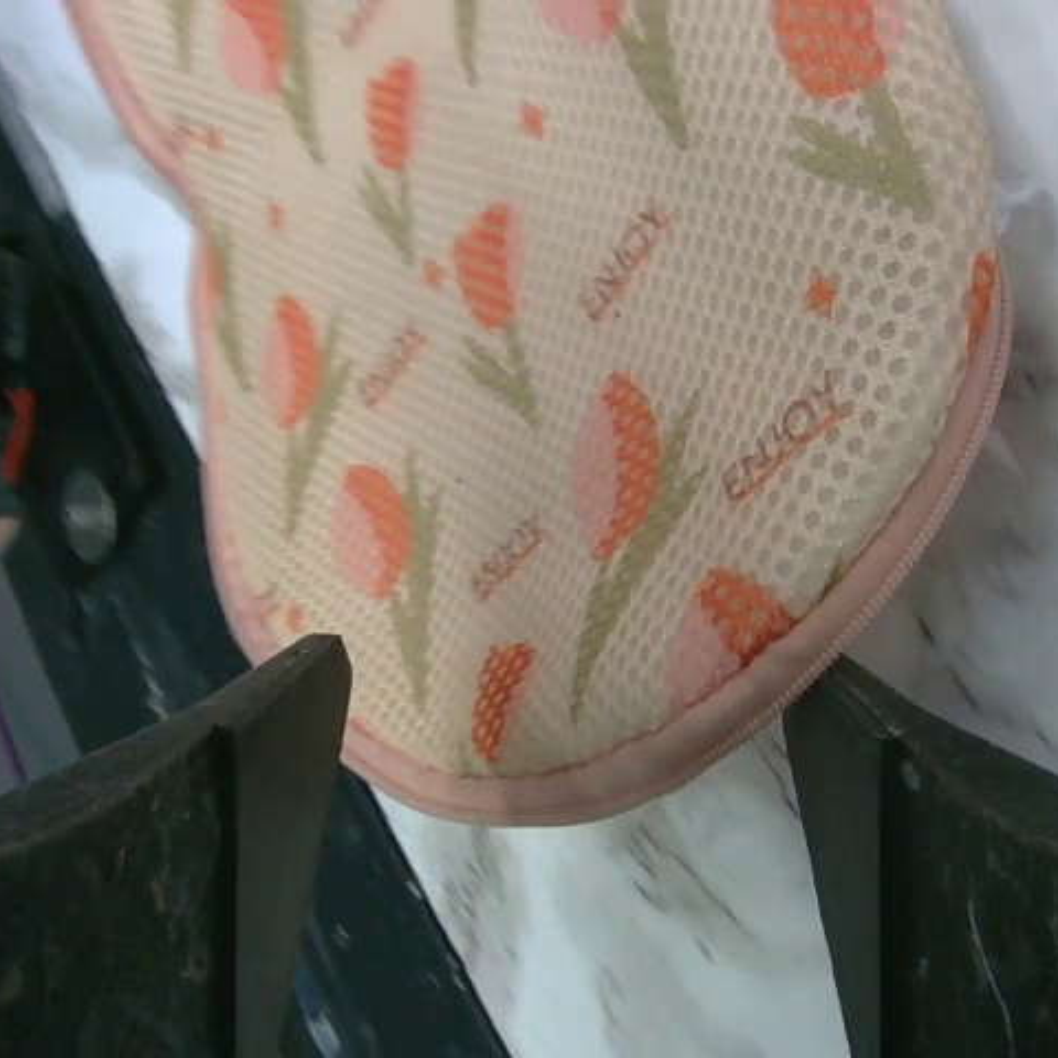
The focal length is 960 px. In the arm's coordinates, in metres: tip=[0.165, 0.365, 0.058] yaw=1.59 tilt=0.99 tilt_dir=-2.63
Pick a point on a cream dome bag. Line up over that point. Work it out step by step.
Cream dome bag: at (605, 309)
Going straight down, the gripper lands at: (589, 646)
Gap right in the picture ≈ -0.002 m
Gap up in the picture ≈ 0.055 m
Picture right, in the arm's axes = (cos(yaw), sin(yaw)) = (cos(1.59), sin(1.59)) = (-0.019, 1.000)
Picture up, in the arm's axes = (-sin(yaw), cos(yaw)) = (-1.000, -0.019)
Move = gap right × picture right + gap up × picture up = -0.002 × (-0.019, 1.000) + 0.055 × (-1.000, -0.019) = (-0.055, -0.003) m
Target = tip + move = (0.165, 0.365) + (-0.055, -0.003) = (0.110, 0.362) m
Length of the move = √((-0.055)² + (-0.003)²) = 0.055 m
Lined up to begin with (within 0.02 m)? 0.055 ≥ 0.02, so no
